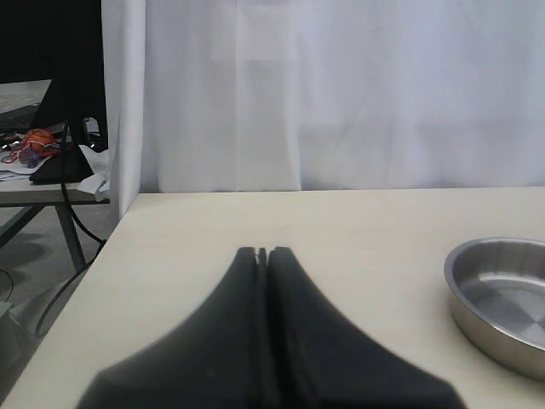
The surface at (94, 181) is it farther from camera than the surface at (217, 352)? yes
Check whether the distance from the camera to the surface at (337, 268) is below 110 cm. yes
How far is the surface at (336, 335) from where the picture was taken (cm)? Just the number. 7.4
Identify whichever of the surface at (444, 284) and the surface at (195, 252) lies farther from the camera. surface at (195, 252)
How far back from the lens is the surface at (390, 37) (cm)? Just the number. 61.0
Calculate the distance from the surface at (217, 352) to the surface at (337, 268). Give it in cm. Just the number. 44.9
